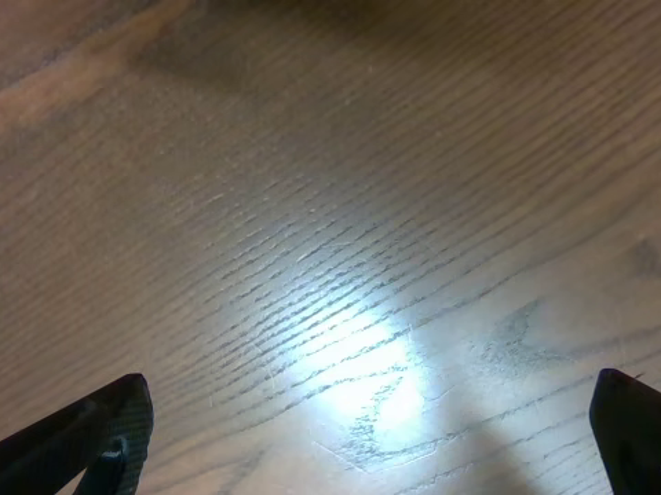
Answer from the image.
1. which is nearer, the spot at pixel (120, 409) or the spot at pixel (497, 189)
The spot at pixel (120, 409).
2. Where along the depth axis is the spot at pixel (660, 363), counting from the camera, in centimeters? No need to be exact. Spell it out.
Twenty-one centimetres.
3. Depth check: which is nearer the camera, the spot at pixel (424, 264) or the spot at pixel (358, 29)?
The spot at pixel (358, 29).
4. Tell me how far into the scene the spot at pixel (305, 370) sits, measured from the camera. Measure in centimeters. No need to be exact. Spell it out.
Twenty-two centimetres.
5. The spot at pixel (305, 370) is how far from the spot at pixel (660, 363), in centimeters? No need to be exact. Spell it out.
Eighteen centimetres.
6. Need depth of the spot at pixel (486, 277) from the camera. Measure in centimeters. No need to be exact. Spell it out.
Twenty centimetres.
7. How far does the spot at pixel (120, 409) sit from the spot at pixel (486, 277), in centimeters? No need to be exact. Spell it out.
Sixteen centimetres.
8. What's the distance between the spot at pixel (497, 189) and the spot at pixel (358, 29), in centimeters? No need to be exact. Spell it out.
Nine centimetres.
